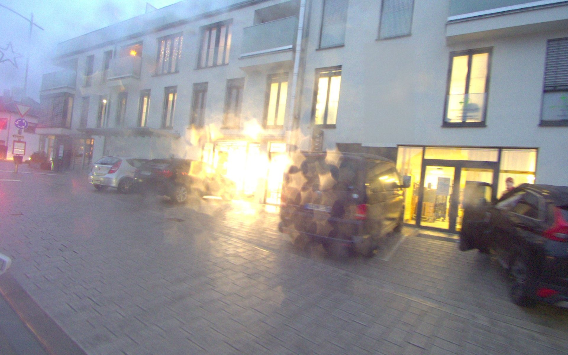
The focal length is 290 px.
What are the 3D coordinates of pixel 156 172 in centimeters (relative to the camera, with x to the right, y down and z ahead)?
(-427, -40, 967)

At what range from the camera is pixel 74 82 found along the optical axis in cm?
2312

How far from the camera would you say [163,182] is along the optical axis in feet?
31.1

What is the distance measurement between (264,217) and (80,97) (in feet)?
72.4

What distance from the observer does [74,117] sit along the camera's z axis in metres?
23.0

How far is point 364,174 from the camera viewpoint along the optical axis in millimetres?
5138

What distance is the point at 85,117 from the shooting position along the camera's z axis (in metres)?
22.3

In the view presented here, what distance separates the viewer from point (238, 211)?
9646 mm

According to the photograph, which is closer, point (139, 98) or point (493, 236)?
point (493, 236)

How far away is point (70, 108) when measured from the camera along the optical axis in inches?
917

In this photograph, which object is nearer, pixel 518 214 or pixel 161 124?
pixel 518 214

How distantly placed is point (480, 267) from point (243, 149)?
1082cm

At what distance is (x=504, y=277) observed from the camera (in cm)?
515

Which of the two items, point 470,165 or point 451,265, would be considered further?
point 470,165

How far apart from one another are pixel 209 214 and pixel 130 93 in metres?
14.9

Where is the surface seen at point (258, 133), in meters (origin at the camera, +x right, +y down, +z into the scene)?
(-1.25, -2.32, 13.63)

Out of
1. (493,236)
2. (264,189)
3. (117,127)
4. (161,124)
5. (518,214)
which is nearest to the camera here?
(518,214)

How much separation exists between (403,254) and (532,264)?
247cm

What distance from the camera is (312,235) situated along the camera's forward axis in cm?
537

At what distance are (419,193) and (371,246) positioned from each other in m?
5.57

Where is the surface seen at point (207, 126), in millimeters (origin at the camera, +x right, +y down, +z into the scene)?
(-4073, -2995, 15367)

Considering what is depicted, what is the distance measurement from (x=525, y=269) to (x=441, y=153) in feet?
26.2

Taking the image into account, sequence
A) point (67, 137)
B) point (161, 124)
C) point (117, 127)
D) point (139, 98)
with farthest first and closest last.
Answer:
point (67, 137) > point (117, 127) > point (139, 98) > point (161, 124)
